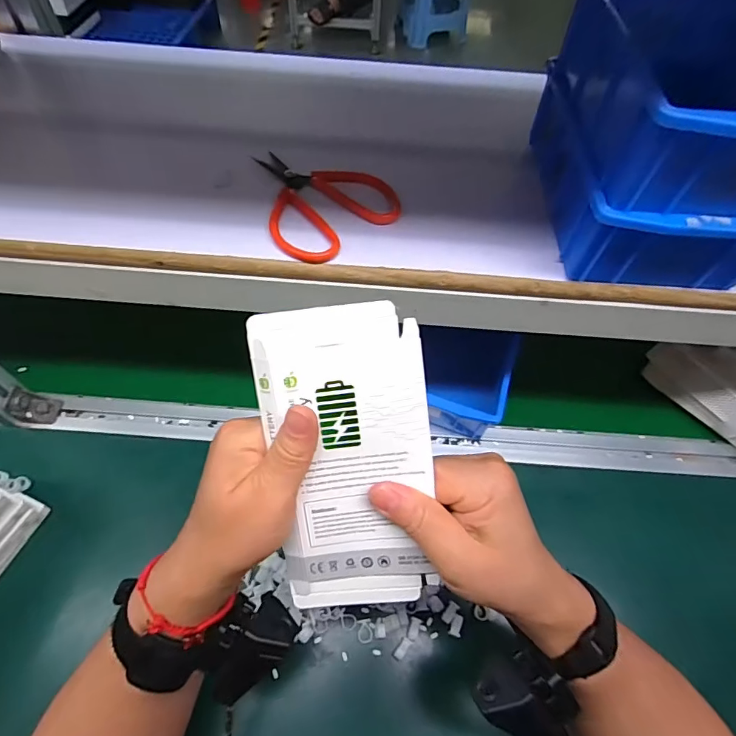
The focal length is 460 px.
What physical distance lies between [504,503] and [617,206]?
0.184 m

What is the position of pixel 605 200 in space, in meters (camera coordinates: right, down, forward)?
(0.142, -0.100, 0.272)

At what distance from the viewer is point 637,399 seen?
21.68 inches

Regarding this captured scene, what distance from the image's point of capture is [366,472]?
9.61 inches

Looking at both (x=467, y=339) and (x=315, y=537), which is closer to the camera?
(x=315, y=537)

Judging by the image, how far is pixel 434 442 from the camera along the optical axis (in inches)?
19.96

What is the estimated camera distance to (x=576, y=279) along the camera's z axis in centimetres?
32.0

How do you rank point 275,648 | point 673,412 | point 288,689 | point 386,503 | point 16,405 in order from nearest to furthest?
point 386,503
point 275,648
point 288,689
point 16,405
point 673,412

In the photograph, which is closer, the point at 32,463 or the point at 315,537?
the point at 315,537

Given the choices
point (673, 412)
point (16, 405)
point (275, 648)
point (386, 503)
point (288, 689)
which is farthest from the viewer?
point (673, 412)

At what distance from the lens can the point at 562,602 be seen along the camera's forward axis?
251 mm

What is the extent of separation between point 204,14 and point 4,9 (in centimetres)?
233.8

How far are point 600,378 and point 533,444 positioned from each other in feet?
0.424

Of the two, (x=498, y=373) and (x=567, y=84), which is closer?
(x=567, y=84)

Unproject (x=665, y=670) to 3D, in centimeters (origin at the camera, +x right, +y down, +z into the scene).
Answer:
(19.4, 19.7, 29.7)

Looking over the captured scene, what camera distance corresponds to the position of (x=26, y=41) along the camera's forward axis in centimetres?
47.1

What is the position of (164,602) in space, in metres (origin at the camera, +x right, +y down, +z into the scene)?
(-0.106, 0.122, 0.238)

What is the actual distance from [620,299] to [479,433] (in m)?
0.212

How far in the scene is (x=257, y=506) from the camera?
0.723ft

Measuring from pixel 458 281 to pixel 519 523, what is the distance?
16.7 cm

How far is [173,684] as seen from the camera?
260mm

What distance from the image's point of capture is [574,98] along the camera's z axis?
1.051ft

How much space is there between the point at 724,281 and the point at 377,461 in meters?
0.276
